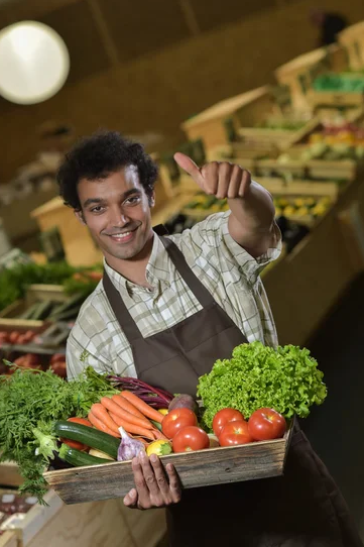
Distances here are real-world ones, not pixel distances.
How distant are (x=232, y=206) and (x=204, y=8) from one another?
10.3 m

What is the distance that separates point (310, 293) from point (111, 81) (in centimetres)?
681

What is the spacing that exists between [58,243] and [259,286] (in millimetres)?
3409

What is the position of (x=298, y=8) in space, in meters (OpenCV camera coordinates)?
(2.03, -4.60, 12.62)

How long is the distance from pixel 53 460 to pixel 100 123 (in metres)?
9.17

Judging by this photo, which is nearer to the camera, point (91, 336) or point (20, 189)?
point (91, 336)

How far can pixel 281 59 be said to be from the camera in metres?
12.5

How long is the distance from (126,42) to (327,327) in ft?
23.1

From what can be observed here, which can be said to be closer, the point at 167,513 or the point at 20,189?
the point at 167,513

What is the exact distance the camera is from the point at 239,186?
2.12m

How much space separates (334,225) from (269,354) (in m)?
3.88

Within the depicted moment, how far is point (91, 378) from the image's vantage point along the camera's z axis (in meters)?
2.35

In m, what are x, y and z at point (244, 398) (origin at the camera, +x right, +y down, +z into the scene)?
(0.18, 0.36, 2.12)

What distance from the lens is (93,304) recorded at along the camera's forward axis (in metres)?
2.46

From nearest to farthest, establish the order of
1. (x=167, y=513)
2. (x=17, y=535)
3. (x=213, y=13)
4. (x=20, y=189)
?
(x=167, y=513), (x=17, y=535), (x=20, y=189), (x=213, y=13)

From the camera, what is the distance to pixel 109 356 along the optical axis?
2.44 m

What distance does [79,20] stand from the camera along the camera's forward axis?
35.2ft

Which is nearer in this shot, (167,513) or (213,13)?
(167,513)

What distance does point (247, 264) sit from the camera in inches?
93.4

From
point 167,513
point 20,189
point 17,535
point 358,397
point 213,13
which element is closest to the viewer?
point 167,513

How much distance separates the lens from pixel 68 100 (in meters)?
10.8

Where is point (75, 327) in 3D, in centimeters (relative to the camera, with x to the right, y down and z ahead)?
(-36, 18, 246)

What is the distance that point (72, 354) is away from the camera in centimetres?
246
